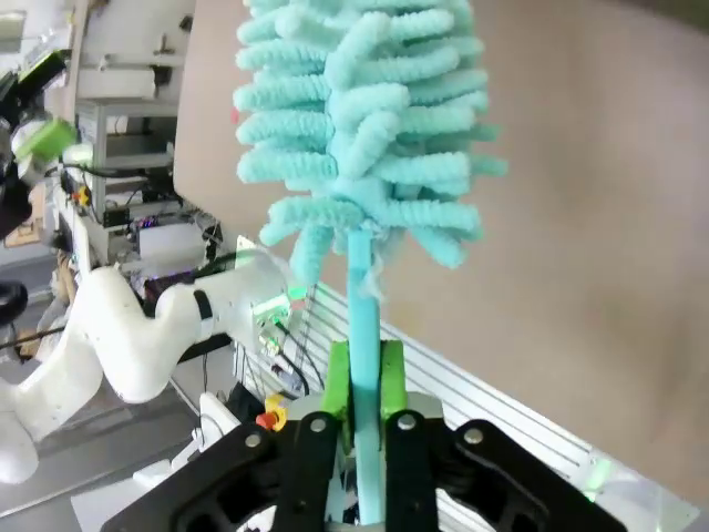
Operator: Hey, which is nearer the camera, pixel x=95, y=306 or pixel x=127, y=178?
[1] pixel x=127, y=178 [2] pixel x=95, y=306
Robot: 2
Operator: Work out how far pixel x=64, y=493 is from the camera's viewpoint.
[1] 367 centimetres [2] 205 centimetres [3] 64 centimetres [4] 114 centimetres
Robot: 2
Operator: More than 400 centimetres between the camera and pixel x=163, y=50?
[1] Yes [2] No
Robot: 2
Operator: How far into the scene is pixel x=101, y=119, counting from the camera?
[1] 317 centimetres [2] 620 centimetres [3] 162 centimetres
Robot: 3
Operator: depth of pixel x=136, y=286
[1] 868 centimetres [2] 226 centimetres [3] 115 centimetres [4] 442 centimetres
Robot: 2
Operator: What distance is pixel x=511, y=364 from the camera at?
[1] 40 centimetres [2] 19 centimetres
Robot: 1
